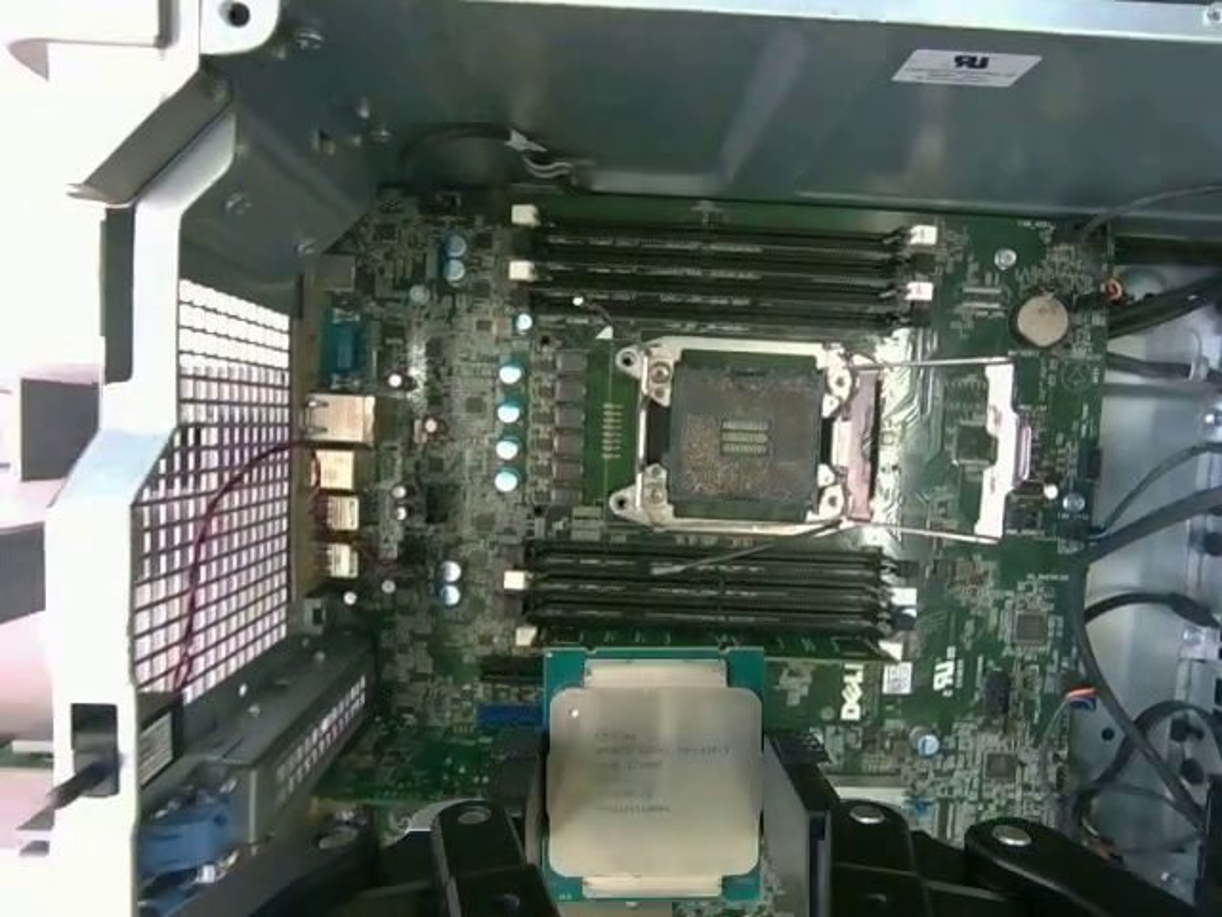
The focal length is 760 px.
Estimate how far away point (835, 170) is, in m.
0.259
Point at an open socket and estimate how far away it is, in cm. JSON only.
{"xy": [745, 430], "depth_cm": 29.6}
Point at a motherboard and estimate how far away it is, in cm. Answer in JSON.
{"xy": [430, 449], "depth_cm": 29.7}
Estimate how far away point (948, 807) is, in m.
0.310
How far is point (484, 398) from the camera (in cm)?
29.6
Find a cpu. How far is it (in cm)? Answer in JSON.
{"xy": [653, 774], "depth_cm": 14.6}
